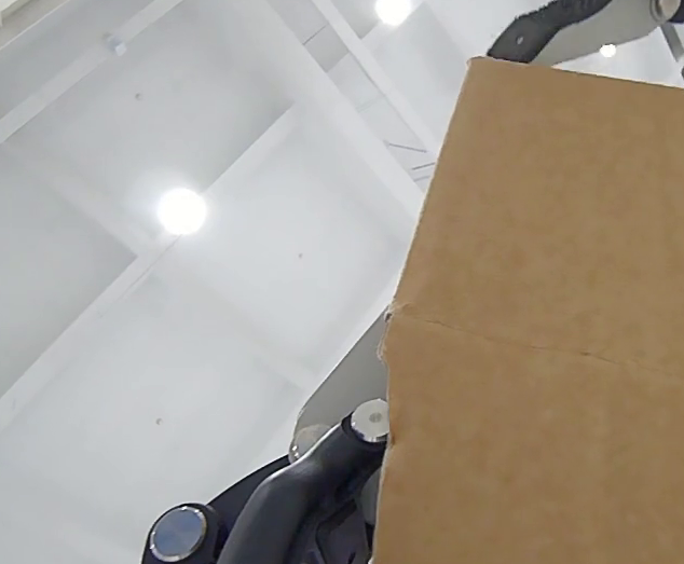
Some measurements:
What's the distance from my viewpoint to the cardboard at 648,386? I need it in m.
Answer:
0.06m
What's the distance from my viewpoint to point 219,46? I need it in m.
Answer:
3.66m
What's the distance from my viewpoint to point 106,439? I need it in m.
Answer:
3.66m
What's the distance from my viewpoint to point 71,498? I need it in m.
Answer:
3.63m
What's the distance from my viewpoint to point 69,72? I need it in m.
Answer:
3.44m
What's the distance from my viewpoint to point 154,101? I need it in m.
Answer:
3.60m
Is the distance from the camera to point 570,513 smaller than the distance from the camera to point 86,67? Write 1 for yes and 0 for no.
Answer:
1
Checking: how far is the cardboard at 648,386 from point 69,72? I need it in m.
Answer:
4.00m
